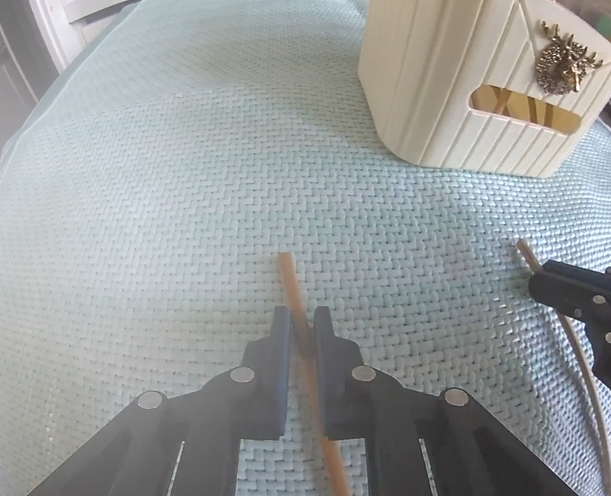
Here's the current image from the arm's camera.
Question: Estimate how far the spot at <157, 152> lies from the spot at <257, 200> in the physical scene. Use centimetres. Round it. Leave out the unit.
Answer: 8

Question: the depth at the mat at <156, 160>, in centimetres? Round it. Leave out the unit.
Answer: 17

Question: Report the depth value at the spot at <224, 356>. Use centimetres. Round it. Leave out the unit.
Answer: 12

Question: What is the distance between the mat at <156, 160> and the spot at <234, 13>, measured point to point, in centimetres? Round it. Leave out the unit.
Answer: 27

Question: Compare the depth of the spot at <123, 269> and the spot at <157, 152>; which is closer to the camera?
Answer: spot at <123, 269>

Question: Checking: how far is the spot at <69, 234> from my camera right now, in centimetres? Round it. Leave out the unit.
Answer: 14

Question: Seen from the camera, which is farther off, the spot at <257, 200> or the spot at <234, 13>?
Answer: spot at <234, 13>

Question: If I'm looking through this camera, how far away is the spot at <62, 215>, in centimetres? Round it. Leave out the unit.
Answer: 15

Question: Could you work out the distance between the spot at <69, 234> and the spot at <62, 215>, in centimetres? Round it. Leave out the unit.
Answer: 2

